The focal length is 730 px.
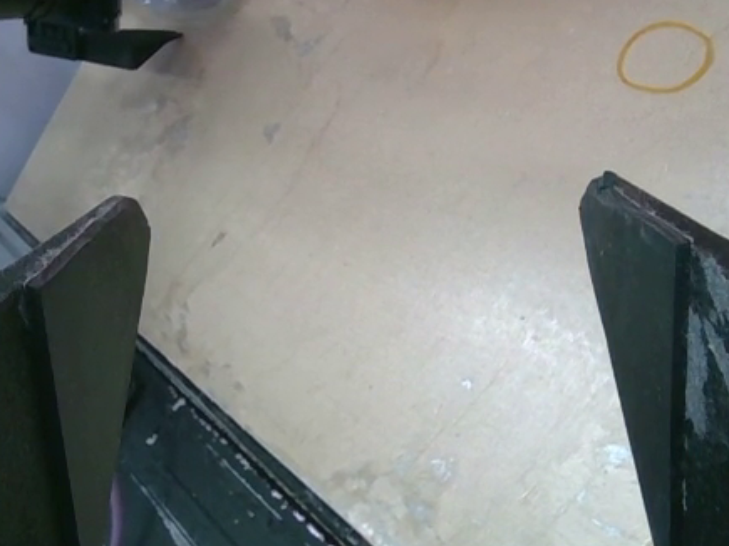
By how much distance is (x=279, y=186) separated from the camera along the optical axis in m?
0.527

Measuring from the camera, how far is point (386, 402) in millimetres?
426

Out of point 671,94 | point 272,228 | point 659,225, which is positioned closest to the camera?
point 659,225

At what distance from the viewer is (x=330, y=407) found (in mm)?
445

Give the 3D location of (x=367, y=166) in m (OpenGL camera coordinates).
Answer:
(0.002, 0.071, -0.482)

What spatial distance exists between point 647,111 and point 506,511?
0.709 ft

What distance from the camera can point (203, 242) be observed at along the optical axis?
1.829ft

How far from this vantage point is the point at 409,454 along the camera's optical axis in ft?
1.324

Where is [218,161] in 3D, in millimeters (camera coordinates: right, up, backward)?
(-116, 88, -573)

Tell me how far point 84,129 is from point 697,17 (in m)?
0.565

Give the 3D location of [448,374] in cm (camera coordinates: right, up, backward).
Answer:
(4.6, -5.7, -41.1)

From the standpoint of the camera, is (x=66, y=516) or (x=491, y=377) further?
(x=491, y=377)

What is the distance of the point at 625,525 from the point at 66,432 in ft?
0.914

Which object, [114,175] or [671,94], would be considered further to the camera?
[114,175]

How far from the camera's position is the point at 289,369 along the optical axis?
474 millimetres

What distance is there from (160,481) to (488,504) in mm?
238

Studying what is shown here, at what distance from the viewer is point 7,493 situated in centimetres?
9.8

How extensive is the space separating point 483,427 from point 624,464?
7.6cm

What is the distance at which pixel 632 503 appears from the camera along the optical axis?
32.7 centimetres

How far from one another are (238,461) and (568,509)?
212mm

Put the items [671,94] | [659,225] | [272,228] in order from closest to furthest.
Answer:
[659,225], [671,94], [272,228]

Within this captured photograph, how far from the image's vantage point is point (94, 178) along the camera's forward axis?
682 mm
